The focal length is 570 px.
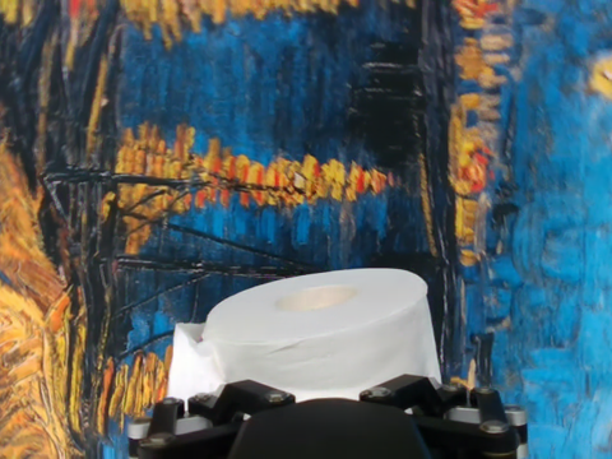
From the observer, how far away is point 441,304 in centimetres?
35.9

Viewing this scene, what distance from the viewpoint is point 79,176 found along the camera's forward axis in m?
0.370

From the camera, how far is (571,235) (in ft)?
1.148

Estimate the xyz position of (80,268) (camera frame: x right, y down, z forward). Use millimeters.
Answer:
(-143, 25, 373)

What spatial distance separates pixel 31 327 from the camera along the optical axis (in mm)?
381

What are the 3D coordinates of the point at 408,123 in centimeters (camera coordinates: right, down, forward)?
(6.3, -6.5, 35.3)

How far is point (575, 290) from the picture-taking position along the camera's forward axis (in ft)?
1.157

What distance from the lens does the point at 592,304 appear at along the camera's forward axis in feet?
1.157

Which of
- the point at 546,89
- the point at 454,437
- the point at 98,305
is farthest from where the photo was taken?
the point at 98,305

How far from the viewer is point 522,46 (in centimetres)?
34.3

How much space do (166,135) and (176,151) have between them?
0.011m

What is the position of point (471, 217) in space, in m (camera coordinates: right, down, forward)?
(0.103, -0.008, 0.354)

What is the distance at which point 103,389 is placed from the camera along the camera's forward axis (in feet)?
1.248

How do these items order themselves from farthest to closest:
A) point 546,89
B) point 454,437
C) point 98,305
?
point 98,305 → point 546,89 → point 454,437

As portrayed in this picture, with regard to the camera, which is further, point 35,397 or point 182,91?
point 35,397

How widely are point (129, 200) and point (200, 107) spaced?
74mm

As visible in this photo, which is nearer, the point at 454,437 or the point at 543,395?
the point at 454,437

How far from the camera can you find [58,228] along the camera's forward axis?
14.67 inches

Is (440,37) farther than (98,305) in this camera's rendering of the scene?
No

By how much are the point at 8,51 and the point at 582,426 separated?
0.430 meters

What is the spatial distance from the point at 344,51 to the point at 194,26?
0.093 m

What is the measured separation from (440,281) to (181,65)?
208 mm

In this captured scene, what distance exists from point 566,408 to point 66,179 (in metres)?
0.348
